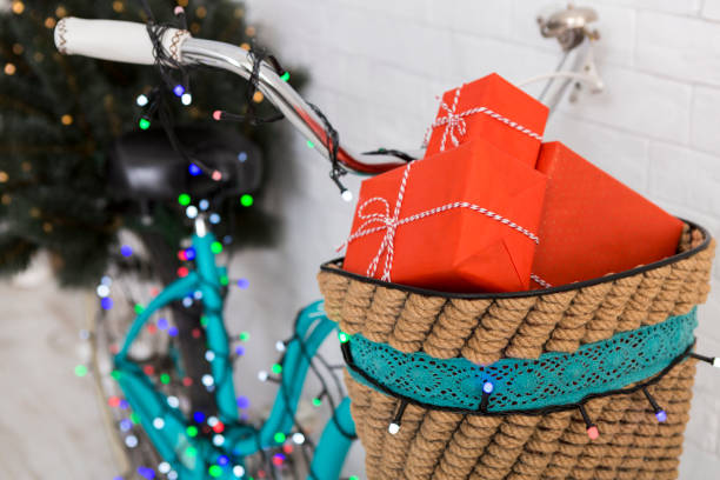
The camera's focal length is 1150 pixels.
What depth would a depth sensor at the camera report for the teal garland at (x=524, y=372)? Report lengths in inches.
38.7 inches
Work out how far the teal garland at (x=524, y=372) is from the white handlebar grip at (x=114, y=40). Report lengths in inches.
20.9 inches
Estimate depth: the point at (x=601, y=304). Report lengths in inches.
37.7 inches
the camera and the small red gift box at (x=450, y=221) more than 80 inches apart? Yes or no?
no
